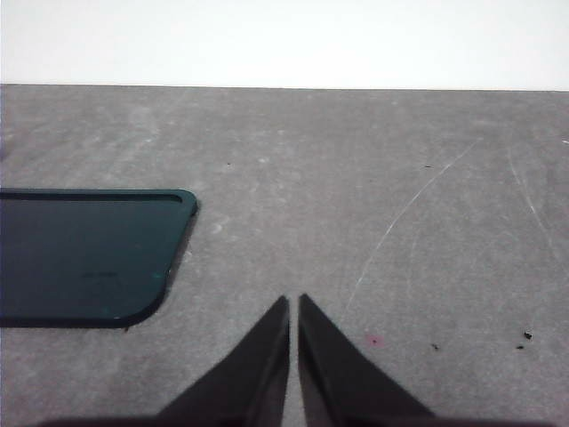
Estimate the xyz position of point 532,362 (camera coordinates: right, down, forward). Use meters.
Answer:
(0.143, 0.089, 0.239)

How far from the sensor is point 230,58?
65.6 cm

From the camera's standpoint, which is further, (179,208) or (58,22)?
(58,22)

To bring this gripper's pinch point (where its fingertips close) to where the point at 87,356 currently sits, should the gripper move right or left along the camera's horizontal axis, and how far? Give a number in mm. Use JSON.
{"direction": "left", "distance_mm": 123}

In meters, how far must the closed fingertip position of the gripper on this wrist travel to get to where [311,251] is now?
0.201

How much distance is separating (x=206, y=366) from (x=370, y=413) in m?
0.190

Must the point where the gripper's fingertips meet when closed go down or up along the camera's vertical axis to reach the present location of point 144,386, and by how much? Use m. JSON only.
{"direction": "down", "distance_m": 0.068}

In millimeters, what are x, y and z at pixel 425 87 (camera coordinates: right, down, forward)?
(224, -209, 674)

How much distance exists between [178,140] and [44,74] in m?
0.358

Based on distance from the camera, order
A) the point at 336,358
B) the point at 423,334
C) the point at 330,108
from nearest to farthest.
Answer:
the point at 336,358 → the point at 423,334 → the point at 330,108

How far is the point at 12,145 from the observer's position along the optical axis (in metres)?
0.487

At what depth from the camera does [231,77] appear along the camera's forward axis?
67.3cm

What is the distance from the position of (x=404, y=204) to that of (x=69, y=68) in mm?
606

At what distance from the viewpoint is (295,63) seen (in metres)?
0.658

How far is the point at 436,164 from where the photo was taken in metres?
0.452

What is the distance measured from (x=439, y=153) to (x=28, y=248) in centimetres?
42.6

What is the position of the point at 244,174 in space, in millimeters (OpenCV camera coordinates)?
(-50, -40, 430)

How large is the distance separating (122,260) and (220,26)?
1.513 ft

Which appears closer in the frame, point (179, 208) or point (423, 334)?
point (423, 334)

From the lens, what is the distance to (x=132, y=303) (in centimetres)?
27.0

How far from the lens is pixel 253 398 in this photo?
0.071m

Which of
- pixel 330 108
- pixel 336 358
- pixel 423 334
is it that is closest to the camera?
pixel 336 358

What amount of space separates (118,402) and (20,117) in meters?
0.505

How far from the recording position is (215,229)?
0.348m

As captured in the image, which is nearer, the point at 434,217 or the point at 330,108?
the point at 434,217

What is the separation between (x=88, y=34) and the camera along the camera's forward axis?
2.109ft

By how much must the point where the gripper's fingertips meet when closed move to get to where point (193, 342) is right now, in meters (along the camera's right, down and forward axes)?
(-0.062, 0.052, 0.127)
